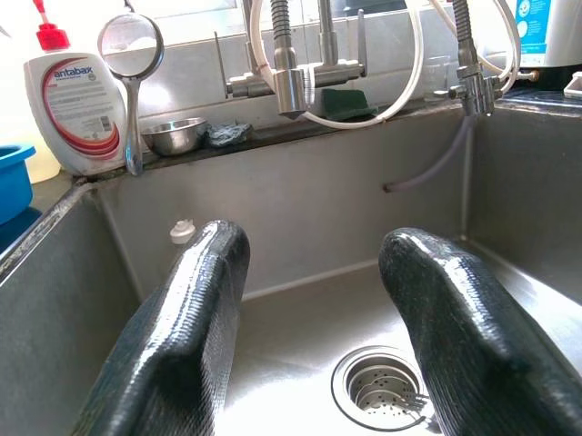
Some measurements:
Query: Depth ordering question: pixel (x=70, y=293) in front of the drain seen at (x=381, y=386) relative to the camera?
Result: yep
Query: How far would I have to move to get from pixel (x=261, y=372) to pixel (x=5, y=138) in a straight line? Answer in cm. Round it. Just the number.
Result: 41
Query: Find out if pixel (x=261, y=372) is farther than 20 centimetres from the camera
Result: yep
